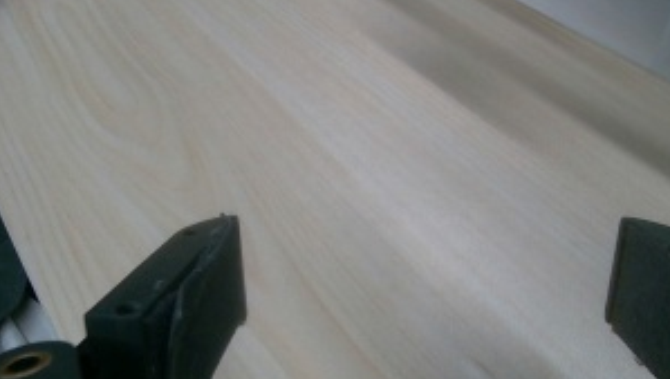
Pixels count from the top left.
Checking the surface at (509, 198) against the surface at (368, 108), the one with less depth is the surface at (509, 198).
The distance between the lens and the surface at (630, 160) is 0.15 metres.
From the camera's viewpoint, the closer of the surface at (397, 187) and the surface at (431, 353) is the surface at (431, 353).
